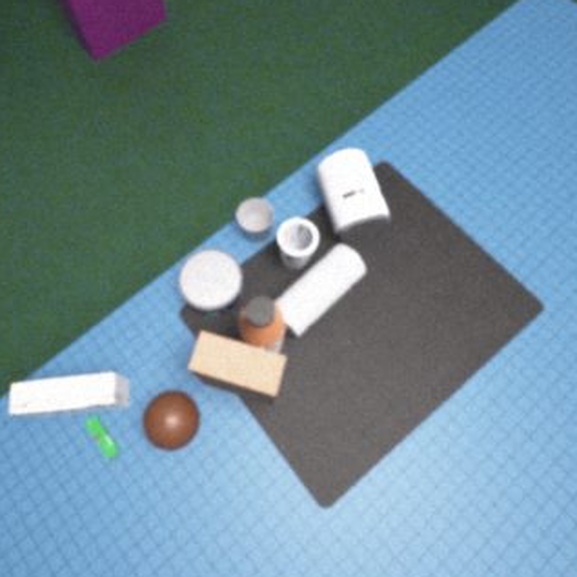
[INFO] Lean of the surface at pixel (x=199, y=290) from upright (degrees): 90 deg
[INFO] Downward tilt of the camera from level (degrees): 71 deg
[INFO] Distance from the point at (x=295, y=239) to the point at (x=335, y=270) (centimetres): 7.4cm
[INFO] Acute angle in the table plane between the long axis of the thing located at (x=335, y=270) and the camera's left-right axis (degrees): 44 deg
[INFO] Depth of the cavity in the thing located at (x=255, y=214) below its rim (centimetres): 4.0cm
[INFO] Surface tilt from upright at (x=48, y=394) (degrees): 90 deg
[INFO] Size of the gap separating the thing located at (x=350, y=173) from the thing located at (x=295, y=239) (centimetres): 3.7cm
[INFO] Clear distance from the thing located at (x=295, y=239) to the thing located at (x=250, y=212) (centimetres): 2.6cm
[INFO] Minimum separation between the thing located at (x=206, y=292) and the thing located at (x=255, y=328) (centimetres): 3.4cm
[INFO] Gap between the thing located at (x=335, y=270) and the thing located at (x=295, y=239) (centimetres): 1.1cm
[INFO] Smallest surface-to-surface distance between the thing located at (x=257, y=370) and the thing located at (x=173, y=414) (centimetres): 2.1cm
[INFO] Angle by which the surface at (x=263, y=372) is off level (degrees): 0 deg
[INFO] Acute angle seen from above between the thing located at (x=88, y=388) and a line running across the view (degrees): 8 deg
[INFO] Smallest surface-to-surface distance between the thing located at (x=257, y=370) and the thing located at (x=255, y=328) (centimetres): 0.7cm
